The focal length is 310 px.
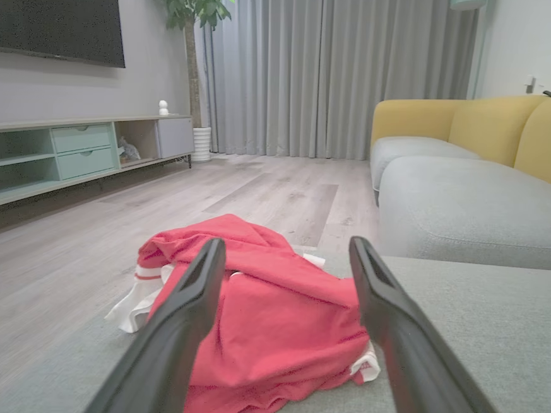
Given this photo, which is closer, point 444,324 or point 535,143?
point 444,324

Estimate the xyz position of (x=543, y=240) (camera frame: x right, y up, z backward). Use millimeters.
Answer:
(531, -67, -577)

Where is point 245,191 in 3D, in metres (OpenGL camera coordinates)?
(-0.208, 0.102, -2.213)

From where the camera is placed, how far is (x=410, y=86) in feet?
10.749

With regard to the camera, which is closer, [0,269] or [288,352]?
[288,352]

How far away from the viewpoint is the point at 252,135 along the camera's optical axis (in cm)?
384.9

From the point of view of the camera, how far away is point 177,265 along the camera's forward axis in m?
0.283

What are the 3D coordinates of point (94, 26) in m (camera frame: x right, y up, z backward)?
(-1.233, 1.232, -2.150)

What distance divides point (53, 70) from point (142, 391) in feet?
8.284

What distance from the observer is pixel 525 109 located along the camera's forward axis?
4.611 ft

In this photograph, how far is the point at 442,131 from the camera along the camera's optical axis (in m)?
2.547

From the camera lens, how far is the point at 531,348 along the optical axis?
9.76 inches

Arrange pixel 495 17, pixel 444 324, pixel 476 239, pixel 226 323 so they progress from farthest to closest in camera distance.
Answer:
pixel 495 17
pixel 476 239
pixel 444 324
pixel 226 323

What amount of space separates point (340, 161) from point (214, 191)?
173.1 centimetres

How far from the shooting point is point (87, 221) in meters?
1.638

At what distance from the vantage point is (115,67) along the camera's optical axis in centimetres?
237.6

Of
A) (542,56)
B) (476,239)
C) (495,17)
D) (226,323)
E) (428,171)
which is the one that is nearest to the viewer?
(226,323)

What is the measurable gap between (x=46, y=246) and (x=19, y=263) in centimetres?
14.9

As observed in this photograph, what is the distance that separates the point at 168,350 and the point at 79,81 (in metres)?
2.633

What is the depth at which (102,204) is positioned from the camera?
191.5cm

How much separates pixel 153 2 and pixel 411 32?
2506mm

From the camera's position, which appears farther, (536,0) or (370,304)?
(536,0)

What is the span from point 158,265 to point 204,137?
10.205ft
